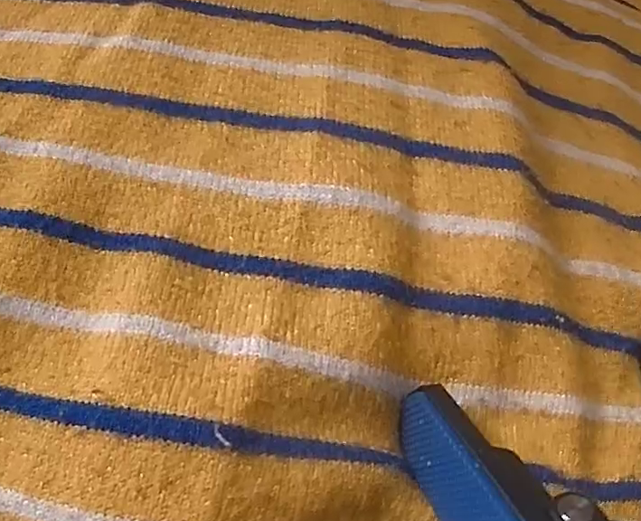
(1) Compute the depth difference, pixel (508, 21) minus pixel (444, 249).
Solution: 4.7 centimetres.
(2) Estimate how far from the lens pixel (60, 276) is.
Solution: 10.7 centimetres.
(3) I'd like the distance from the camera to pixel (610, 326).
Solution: 13.9 centimetres.
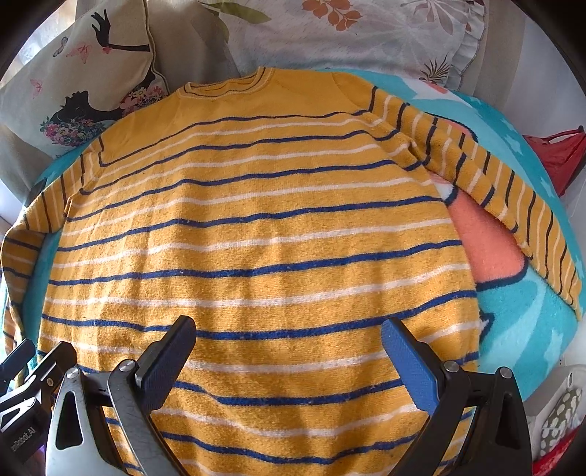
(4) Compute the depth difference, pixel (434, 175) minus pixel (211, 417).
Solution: 7.8 centimetres.
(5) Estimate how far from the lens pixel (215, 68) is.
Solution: 28.5 centimetres.
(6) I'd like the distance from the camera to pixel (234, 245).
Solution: 15.0 centimetres.
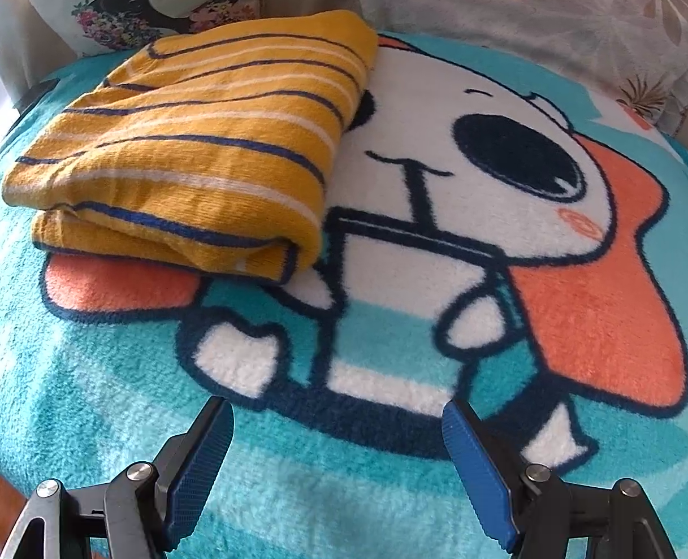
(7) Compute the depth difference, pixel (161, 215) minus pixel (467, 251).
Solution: -4.6 centimetres.
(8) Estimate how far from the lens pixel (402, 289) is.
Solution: 16.2 centimetres.
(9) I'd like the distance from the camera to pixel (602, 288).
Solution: 16.6 centimetres.
